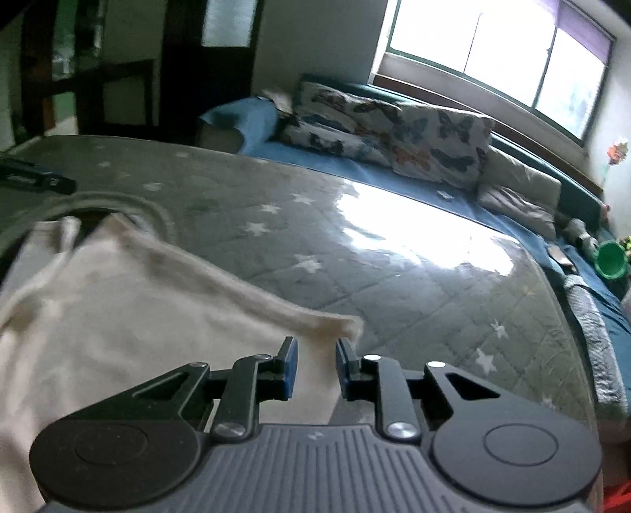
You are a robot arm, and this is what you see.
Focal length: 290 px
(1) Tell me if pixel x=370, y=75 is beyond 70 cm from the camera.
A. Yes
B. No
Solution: A
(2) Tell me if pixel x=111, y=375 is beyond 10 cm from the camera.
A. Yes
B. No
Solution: A
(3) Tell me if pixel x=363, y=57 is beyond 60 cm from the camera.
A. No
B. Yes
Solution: B
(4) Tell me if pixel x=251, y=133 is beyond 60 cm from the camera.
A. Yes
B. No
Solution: A
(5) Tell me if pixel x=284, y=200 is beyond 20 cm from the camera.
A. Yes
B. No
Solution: A
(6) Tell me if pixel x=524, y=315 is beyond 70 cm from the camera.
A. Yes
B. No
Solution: B
